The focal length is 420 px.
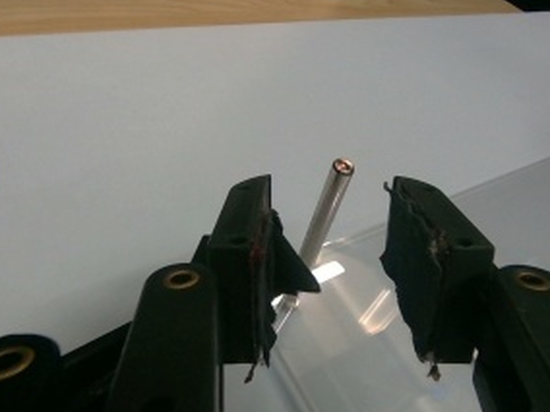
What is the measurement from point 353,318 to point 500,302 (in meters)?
0.098

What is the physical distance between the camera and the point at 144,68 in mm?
240

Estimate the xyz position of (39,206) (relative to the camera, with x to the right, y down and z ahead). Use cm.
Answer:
(-9.1, 0.0, 16.5)

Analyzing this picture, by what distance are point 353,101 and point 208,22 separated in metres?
0.148

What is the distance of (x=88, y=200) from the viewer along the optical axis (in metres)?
0.172

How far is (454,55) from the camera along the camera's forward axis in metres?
0.349

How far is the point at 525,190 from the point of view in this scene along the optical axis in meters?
0.240

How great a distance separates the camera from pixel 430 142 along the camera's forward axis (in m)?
0.253

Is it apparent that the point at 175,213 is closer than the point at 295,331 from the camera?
No

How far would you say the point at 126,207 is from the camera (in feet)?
0.569

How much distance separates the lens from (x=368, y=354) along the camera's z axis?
15.1 centimetres

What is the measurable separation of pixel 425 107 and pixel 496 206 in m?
0.089

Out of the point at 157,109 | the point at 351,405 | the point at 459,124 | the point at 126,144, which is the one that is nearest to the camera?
the point at 351,405

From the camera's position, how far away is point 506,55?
0.377m

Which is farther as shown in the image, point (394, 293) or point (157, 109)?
point (157, 109)

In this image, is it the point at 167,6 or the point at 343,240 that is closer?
the point at 343,240

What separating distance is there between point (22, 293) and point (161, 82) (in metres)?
0.137

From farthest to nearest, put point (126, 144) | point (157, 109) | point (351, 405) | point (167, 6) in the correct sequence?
point (167, 6)
point (157, 109)
point (126, 144)
point (351, 405)

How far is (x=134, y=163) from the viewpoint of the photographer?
19.0 centimetres

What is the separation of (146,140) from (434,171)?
155 mm

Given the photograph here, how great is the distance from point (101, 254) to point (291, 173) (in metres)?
0.094

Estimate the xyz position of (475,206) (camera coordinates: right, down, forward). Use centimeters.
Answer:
(10.7, 0.0, 22.0)

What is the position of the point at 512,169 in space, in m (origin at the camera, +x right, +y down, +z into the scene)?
(0.146, -0.023, 0.252)
